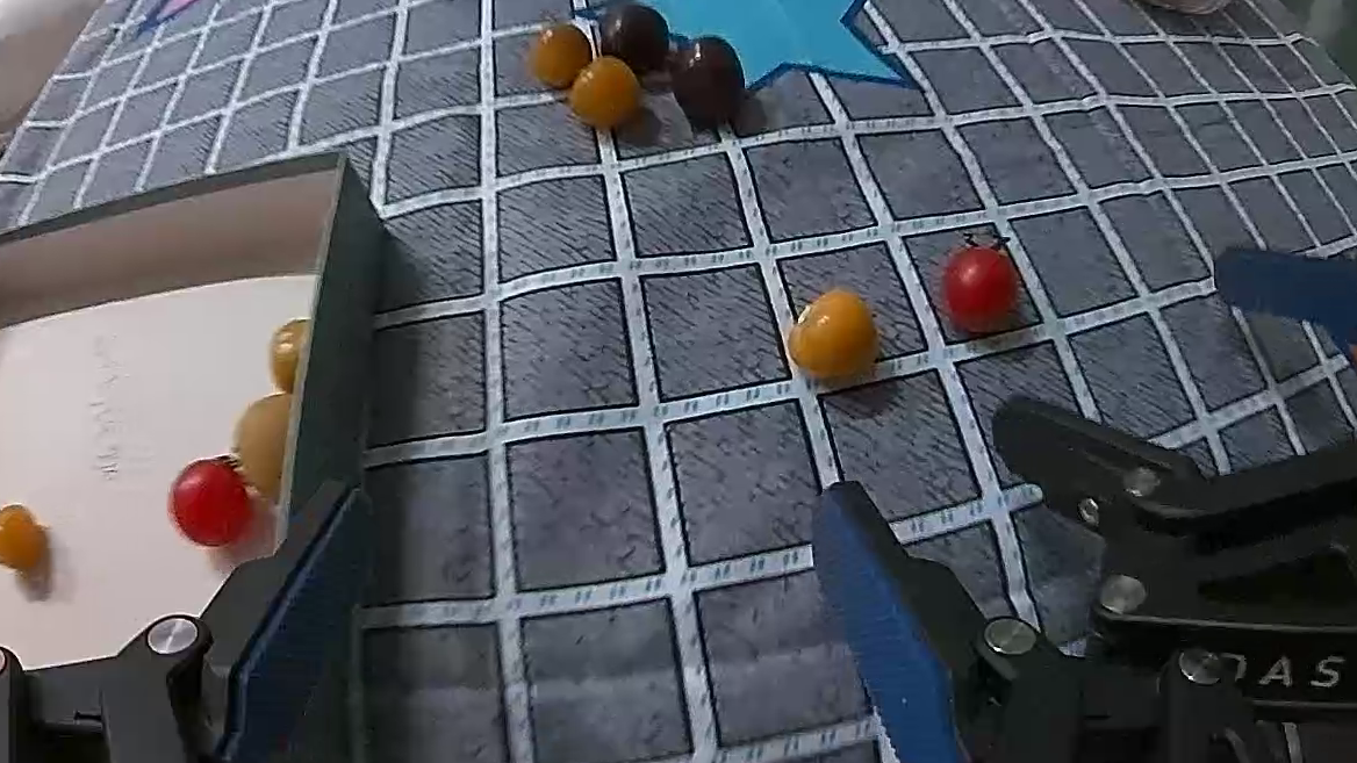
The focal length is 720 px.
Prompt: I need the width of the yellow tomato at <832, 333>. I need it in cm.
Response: approx. 2.3 centimetres

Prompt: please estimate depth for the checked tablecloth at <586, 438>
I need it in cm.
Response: approx. 17.3 centimetres

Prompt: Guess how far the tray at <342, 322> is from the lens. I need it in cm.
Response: approx. 17.7 centimetres

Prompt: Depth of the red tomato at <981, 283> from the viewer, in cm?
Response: approx. 16.5 centimetres

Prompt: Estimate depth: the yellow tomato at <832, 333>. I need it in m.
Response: approx. 0.163 metres

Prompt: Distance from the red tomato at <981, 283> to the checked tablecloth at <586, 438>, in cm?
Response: approx. 10.8 centimetres

